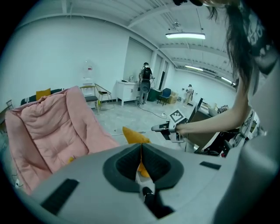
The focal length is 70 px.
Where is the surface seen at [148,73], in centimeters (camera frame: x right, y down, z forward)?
(26.6, -115.3, 183.7)

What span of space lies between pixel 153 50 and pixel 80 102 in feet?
12.43

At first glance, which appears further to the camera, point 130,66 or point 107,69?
point 130,66

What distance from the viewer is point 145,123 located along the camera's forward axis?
5.049 ft

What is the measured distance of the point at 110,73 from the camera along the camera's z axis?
184.0 centimetres

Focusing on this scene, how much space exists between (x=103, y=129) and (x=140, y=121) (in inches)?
48.98

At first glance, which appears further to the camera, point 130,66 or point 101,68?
point 130,66

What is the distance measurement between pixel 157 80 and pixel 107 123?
12.418ft

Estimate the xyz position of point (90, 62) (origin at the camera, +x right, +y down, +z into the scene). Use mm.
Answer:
(-1272, -1264, 1210)

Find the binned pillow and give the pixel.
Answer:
(134, 134)

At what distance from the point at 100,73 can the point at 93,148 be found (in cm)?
204.1

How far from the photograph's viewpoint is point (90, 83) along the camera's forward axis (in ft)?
4.55

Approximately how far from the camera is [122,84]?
1925mm

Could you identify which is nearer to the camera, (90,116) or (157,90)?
(90,116)

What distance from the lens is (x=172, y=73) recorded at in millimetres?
4286

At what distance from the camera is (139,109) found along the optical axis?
7.056ft

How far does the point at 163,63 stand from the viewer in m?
3.35

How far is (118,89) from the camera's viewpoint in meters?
2.14
